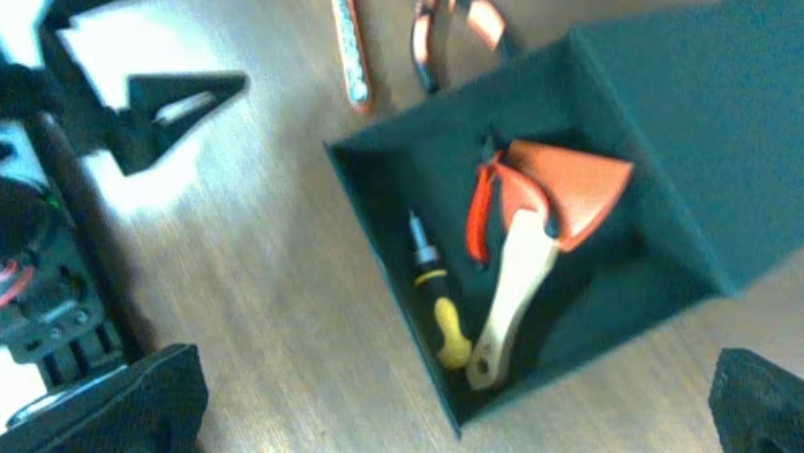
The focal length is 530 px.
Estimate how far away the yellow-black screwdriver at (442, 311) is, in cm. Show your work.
Real size ≈ 12.2 cm
Edges: (413, 211), (459, 368)
Size in pixels = √((459 - 413)² + (368 - 211)²) = 164 px
Depth = focal length · real size / size in pixels = 530 · 12.2 / 164 = 39.4 cm
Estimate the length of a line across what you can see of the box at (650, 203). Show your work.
Real size ≈ 20.5 cm
Edges: (567, 34), (699, 302)
Size in pixels = √((699 - 567)² + (302 - 34)²) = 299 px
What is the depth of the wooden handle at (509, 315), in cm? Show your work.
Real size ≈ 12.5 cm
Edges: (489, 386), (540, 215)
Size in pixels = √((540 - 489)² + (386 - 215)²) = 178 px
Depth = focal length · real size / size in pixels = 530 · 12.5 / 178 = 37.2 cm
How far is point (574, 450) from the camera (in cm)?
37.2
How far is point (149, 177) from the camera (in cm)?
43.1
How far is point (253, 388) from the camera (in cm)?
38.7
